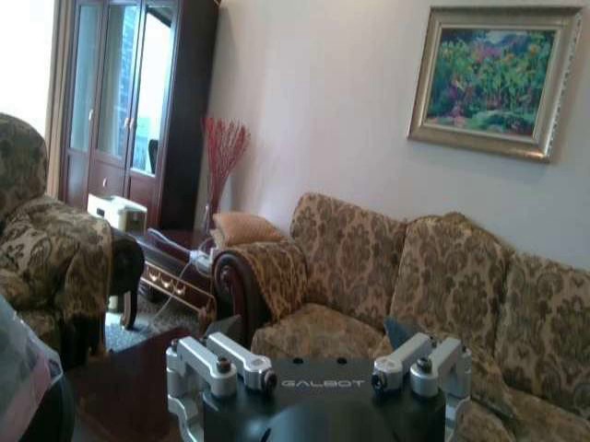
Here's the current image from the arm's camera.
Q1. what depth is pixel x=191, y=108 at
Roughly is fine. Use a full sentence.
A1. The z-distance from the camera to pixel x=191, y=108 is 257 centimetres.

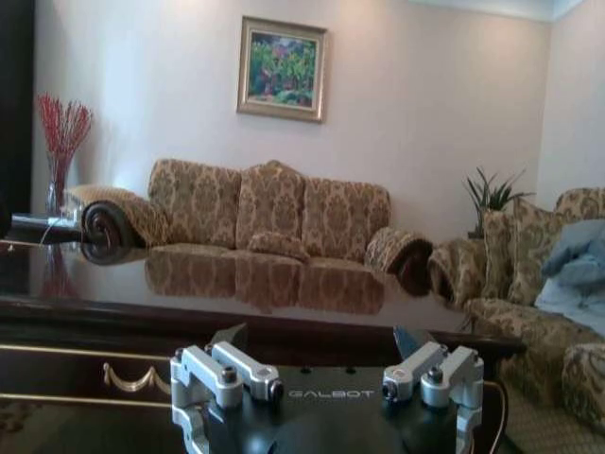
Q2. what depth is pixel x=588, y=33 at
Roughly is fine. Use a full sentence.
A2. The z-distance from the camera to pixel x=588, y=33 is 269 centimetres.

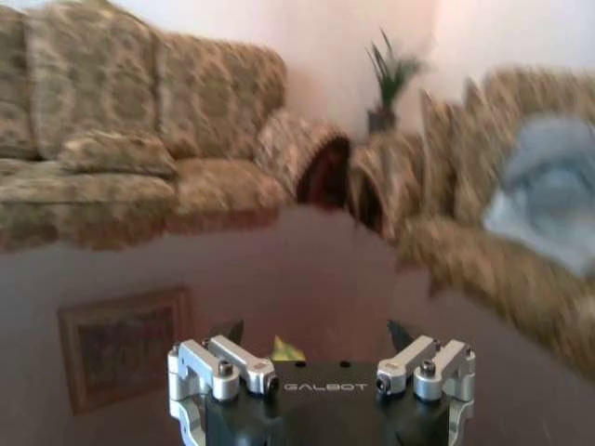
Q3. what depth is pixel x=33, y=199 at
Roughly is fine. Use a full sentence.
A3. The z-distance from the camera to pixel x=33, y=199 is 100 centimetres.

